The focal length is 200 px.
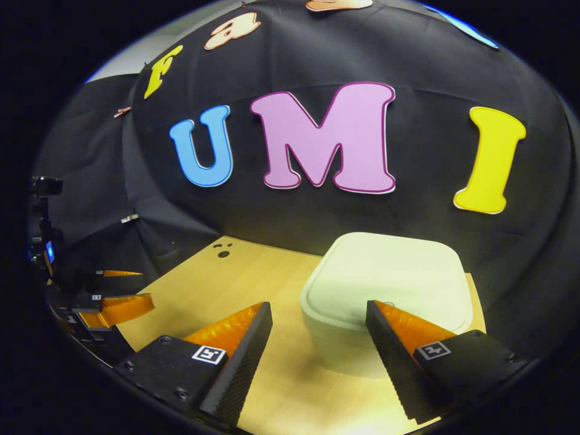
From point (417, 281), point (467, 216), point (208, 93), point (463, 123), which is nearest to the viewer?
point (417, 281)

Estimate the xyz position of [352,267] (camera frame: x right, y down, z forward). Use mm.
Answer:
(80, 75, 239)

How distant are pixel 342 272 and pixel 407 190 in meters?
0.29

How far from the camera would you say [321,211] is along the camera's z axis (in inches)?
21.14

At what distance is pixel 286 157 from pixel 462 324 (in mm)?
508

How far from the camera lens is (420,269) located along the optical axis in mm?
205

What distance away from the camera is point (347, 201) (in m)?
0.48

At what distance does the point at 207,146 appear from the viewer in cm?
56.5

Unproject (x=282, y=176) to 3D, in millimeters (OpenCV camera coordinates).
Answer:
(-21, -124, 518)

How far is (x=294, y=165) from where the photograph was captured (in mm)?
482

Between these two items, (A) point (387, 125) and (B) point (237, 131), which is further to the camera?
(B) point (237, 131)

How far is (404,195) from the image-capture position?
0.39m

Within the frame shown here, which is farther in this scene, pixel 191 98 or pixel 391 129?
pixel 191 98

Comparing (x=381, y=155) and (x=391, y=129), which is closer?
(x=391, y=129)

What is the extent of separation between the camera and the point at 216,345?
0.08 metres

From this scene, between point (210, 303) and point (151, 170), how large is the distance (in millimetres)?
770

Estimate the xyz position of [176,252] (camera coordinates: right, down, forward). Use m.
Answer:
(-0.640, 0.208, 0.942)

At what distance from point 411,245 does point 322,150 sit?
0.30 metres

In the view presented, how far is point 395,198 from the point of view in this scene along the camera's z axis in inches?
16.06

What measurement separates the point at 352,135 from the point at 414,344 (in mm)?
420

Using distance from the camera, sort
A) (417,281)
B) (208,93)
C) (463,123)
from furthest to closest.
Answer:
(208,93) > (463,123) > (417,281)

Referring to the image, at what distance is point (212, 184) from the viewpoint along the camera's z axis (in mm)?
645

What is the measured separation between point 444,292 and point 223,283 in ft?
2.05
